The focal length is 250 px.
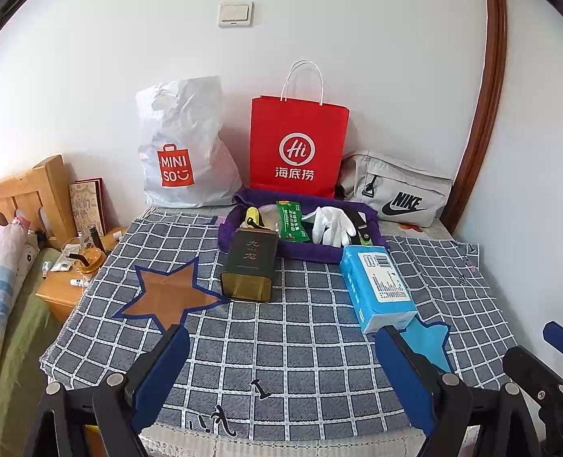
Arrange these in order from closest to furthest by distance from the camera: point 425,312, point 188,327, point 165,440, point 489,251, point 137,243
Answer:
point 165,440 → point 188,327 → point 425,312 → point 137,243 → point 489,251

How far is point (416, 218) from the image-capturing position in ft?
2.12

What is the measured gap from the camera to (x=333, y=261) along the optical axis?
474 mm

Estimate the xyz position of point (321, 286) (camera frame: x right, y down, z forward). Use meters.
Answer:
(0.071, 0.104, 0.433)

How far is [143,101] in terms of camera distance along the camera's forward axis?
0.45 meters

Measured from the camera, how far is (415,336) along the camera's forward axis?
347 mm

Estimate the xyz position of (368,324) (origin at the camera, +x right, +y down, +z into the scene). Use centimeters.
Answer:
(13.2, 14.1, 33.6)

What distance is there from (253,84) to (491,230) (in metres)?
0.83

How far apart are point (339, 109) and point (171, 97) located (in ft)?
1.21

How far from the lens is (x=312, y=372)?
0.29 m

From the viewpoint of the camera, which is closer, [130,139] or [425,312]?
[425,312]

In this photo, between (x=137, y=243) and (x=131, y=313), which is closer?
(x=131, y=313)

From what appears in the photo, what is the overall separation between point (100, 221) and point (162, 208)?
0.38 metres

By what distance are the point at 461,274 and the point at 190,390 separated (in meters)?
0.63

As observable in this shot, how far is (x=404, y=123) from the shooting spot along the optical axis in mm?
646

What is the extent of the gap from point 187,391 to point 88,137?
2.769 feet

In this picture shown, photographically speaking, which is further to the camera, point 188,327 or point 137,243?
point 137,243

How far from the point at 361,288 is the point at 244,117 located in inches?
21.26

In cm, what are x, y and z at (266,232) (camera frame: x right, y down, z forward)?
(-2.7, 0.7, 44.5)

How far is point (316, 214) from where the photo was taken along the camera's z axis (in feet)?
1.70

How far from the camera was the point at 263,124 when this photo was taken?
547mm

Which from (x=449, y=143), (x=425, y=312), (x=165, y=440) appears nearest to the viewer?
(x=165, y=440)

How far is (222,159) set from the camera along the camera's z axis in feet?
1.80
